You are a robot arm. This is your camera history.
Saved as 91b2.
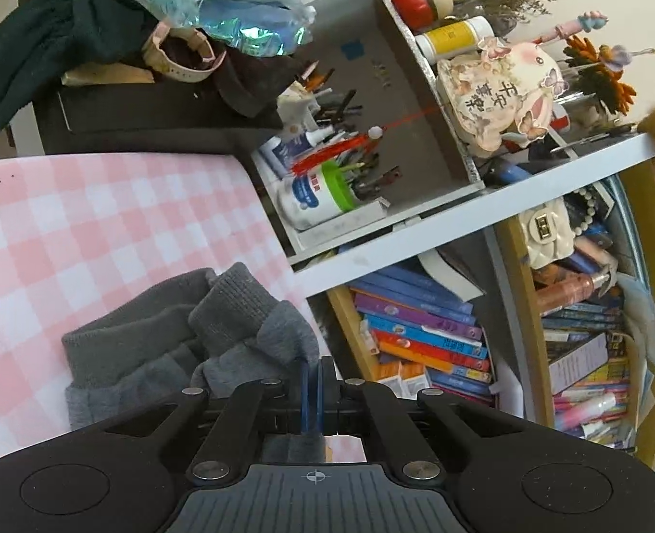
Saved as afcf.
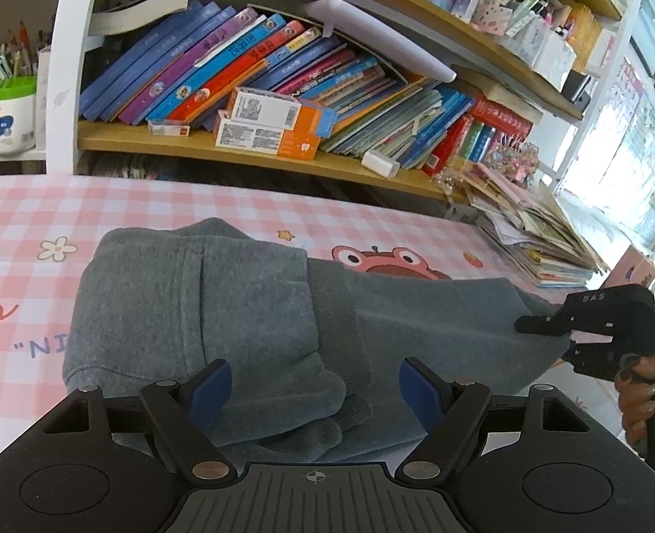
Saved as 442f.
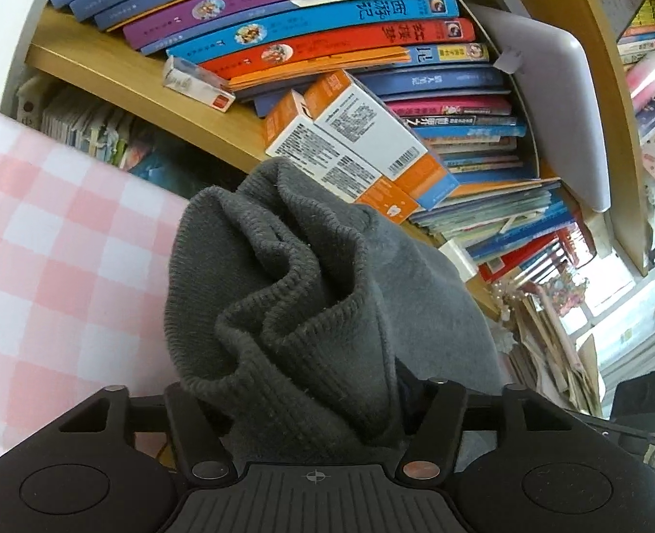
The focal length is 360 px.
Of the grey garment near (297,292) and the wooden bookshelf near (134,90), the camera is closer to the grey garment.
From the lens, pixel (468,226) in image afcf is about 631 mm away.
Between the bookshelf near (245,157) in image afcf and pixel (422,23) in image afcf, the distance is 380 mm.
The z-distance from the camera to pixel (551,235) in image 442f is 462 mm.
